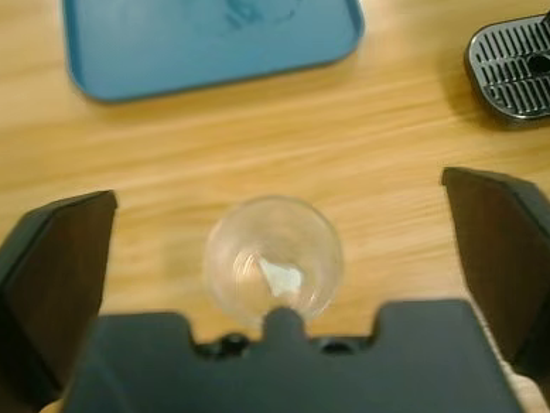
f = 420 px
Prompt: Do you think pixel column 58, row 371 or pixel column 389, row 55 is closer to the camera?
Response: Pixel column 58, row 371.

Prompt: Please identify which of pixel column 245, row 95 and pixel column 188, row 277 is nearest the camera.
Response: Pixel column 188, row 277.

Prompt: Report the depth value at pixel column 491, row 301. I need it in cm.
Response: Roughly 9.4 cm.

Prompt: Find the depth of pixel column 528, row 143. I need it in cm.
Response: Roughly 32.6 cm.

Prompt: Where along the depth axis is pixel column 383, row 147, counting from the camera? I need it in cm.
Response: Roughly 32.5 cm.

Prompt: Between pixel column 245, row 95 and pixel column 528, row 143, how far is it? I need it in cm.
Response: Roughly 22.4 cm.

